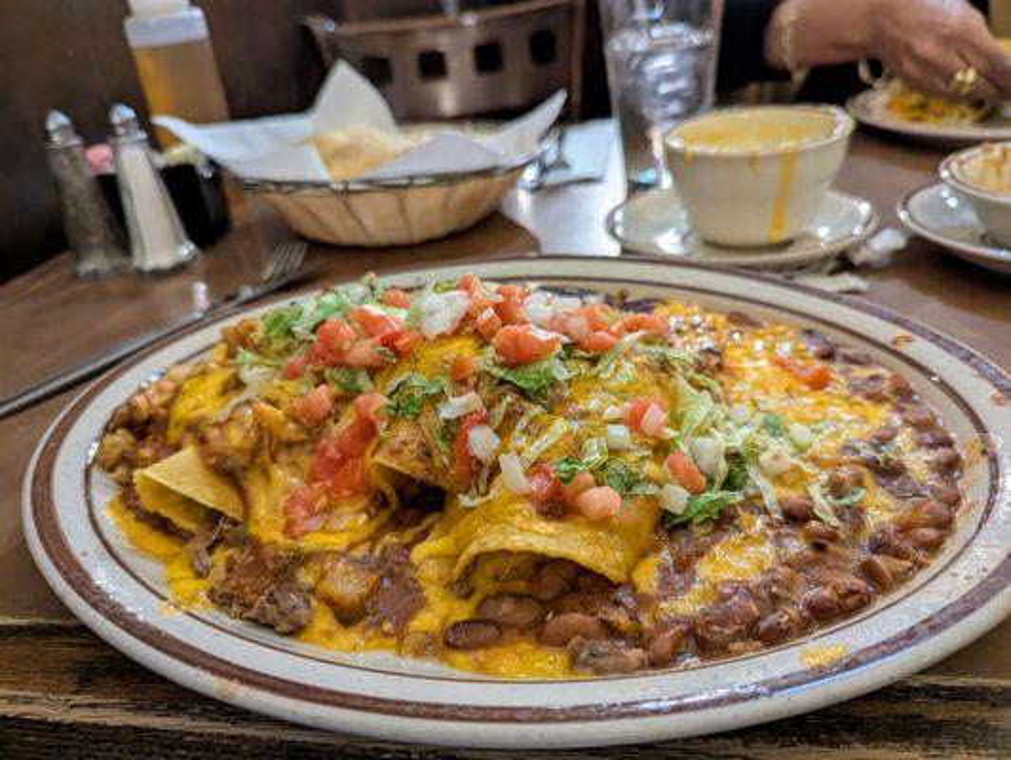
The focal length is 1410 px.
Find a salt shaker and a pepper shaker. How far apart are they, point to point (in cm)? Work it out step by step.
Salt shaker: at (145, 200), depth: about 83.3 cm
Pepper shaker: at (82, 204), depth: about 83.6 cm
Offset in the image plane: about 3.8 cm
Depth offset = 83.6 - 83.3 = 0.3 cm
Total distance = sqrt(offset in the image plane^2 + depth offset^2) = sqrt(3.8^2 + 0.3^2) = 3.8 cm
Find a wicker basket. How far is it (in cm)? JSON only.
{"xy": [386, 206], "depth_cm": 79.8}
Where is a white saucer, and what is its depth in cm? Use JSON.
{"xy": [683, 244], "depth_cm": 76.2}
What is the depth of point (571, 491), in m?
0.54
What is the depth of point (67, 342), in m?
0.76
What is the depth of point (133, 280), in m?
0.84
